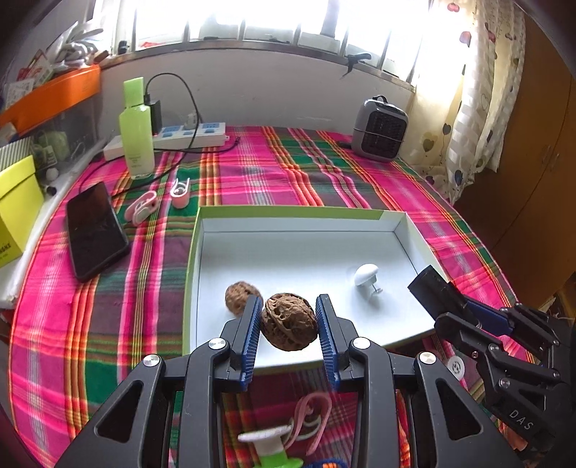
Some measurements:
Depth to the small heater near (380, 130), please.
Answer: 38.8 centimeters
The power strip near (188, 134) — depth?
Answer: 34.0 centimeters
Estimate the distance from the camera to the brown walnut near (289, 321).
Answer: 10.3 centimeters
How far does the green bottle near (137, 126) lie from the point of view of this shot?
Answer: 21.9 centimeters
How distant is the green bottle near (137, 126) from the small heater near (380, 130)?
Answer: 43.9 centimeters
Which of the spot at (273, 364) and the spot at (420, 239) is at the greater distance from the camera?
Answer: The spot at (420, 239)
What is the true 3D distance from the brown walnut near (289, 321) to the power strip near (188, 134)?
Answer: 38.3 centimeters
